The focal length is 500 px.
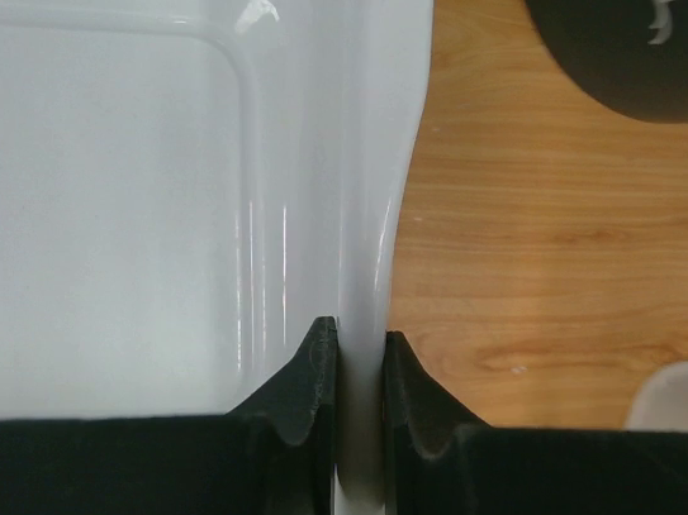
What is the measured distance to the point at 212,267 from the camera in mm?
266

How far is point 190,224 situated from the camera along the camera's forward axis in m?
0.261

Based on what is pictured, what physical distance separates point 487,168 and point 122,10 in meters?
0.204

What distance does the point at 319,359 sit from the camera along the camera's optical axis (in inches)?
4.35

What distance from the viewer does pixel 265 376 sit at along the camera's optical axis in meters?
0.280

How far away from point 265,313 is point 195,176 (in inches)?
3.17

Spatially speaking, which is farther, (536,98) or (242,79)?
(536,98)

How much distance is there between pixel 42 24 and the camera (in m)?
0.233

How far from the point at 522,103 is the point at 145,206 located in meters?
0.216

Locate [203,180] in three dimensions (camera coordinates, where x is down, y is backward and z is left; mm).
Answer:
(-39, -258, 72)

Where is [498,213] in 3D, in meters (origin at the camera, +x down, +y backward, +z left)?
(-0.027, -0.295, -0.093)

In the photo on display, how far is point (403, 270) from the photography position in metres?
0.294

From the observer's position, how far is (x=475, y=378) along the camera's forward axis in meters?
0.314

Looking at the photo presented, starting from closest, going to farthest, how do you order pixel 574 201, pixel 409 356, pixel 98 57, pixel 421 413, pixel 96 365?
pixel 421 413
pixel 409 356
pixel 98 57
pixel 96 365
pixel 574 201

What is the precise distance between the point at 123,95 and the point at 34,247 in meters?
0.089

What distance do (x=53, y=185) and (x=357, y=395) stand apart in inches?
8.16

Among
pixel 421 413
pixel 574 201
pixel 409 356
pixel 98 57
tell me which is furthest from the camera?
pixel 574 201

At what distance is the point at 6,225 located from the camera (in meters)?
0.250

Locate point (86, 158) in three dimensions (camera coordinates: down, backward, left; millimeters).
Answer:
(-48, -249, 126)

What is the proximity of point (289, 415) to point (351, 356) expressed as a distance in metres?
0.042

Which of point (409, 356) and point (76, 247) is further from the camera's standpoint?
point (76, 247)

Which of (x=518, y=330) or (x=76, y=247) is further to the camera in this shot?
(x=518, y=330)

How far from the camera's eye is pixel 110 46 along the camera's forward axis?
240 millimetres
